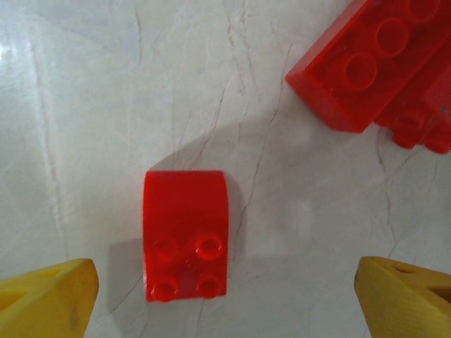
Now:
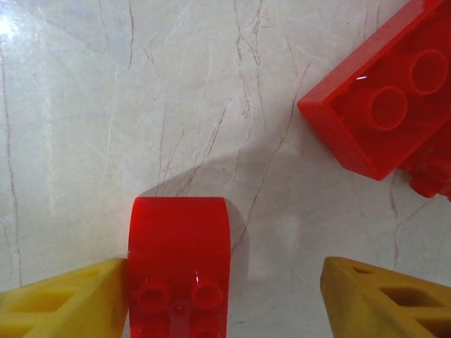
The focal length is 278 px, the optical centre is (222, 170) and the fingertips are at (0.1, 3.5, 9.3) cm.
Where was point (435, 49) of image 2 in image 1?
[395, 17]
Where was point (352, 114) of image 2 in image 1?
[330, 79]
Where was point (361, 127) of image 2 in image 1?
[339, 89]
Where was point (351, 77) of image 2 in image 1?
[325, 47]
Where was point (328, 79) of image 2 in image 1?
[309, 53]
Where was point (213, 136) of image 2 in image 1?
[216, 113]
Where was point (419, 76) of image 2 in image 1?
[384, 41]
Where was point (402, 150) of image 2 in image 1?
[376, 105]
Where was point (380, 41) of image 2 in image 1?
[347, 15]
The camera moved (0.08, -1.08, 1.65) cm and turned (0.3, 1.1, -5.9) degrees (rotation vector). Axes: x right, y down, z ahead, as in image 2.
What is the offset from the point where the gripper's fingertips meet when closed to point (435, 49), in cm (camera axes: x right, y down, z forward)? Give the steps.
Match in image 1: (395, 17)
Lens distortion: small
Without the rotation = (395, 17) rotated by (-0.3, -1.1, 5.9) degrees = (402, 39)
Shift in x = 402 − 435 = -33 px
Pixels from centre = 402 − 222 = 180 px
Depth = (focal length × move right − pixels from centre × move ahead) ÷ shift = (278 × 0.08 − 180 × 1.65) ÷ (-33) = (22.24 − 297) ÷ (-33) = -274.76 ÷ (-33) = 8.3 cm
Right of the camera = (x − centre x) × depth ÷ focal length = (435 − 222) × 8.3 ÷ 278 = 6.4 cm
Down from the camera = (y − centre y) × depth ÷ focal length = (49 − 170) × 8.3 ÷ 278 = -3.6 cm
Offset = (right, down, depth) − fingertips = (6.4, -3.6, 8.3) − (0.1, 3.5, 9.3) = (6.3, -7.1, -1.0) cm
Would closing now pinch that exact spot? no
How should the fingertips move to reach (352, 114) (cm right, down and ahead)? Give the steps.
Match in image 1: (330, 79)
Lens distortion: small
Without the rotation = (330, 79) rotated by (-0.3, -1.1, 5.9) degrees = (332, 92)
Shift in y = 92 − 114 = -22 px
Pixels from centre = 92 − 170 = -78 px
Depth = (focal length × move down − pixels from centre × move ahead) ÷ shift = (278 × (-1.08) − (-78) × 1.65) ÷ (-22) = (-300.24 − (-128.7)) ÷ (-22) = -171.54 ÷ (-22) = 7.8 cm
Right of the camera = (x − centre x) × depth ÷ focal length = (352 − 222) × 7.8 ÷ 278 = 3.6 cm
Down from the camera = (y − centre y) × depth ÷ focal length = (114 − 170) × 7.8 ÷ 278 = -1.6 cm
Offset = (right, down, depth) − fingertips = (3.6, -1.6, 7.8) − (0.1, 3.5, 9.3) = (3.5, -5.1, -1.5) cm
Would closing now pinch that exact spot? no
